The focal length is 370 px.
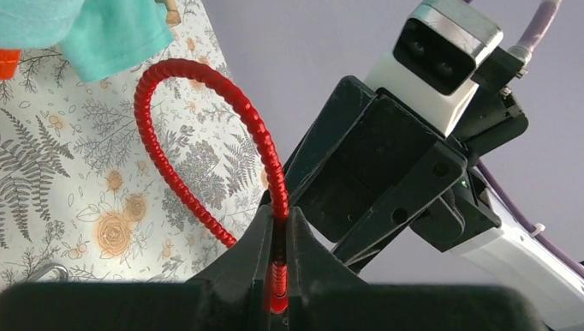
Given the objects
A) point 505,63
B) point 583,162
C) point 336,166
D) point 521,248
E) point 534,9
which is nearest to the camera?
point 505,63

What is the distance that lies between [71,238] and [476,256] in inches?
14.61

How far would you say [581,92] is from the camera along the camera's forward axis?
592 mm

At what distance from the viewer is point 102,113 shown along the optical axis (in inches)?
15.29

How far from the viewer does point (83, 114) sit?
0.366 m

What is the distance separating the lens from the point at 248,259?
0.295 ft

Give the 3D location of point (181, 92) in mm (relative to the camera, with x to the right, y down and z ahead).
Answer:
(-157, -105, 523)

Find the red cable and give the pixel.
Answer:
(239,102)

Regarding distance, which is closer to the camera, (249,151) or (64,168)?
(64,168)

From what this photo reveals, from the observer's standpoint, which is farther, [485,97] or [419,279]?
[419,279]

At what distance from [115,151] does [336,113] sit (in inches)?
11.27

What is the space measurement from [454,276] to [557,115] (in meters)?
0.376

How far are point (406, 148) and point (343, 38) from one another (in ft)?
1.606

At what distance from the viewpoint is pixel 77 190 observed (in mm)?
345

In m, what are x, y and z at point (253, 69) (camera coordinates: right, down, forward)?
(-0.076, -0.188, 0.717)

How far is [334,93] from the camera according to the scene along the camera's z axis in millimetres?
208

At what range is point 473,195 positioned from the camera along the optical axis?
1.022 ft

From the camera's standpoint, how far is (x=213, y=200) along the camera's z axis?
54.1 cm
